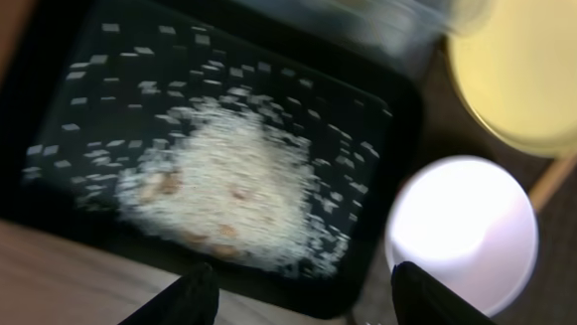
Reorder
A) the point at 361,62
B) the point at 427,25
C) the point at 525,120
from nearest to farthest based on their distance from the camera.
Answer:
the point at 427,25
the point at 361,62
the point at 525,120

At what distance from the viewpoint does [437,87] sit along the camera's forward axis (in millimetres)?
273

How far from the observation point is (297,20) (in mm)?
241

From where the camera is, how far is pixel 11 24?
24.4cm

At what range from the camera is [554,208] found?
28.6 cm

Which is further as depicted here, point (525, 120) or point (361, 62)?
point (525, 120)

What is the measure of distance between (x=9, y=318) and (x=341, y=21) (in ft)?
1.078

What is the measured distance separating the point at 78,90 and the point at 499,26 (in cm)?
35.1

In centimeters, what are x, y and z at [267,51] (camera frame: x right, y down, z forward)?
(-1.6, -8.9, 25.9)

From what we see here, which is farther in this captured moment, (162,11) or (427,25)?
(162,11)

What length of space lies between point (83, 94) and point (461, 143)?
0.308 m

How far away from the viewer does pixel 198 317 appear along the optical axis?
0.080m

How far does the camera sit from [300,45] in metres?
0.241

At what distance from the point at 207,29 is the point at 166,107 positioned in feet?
0.226

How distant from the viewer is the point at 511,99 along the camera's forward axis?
28.0cm

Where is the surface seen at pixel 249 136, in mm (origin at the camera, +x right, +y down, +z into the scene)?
(-30, -20, 257)

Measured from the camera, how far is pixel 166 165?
0.250m

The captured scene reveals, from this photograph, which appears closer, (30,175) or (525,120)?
(30,175)

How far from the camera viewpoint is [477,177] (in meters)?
0.251

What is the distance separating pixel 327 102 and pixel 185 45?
0.120 metres

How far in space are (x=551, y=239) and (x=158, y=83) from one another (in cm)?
37.0

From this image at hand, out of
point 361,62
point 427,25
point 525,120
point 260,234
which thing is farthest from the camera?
point 525,120

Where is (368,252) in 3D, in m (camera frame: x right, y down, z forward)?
(0.061, 0.069, 0.243)
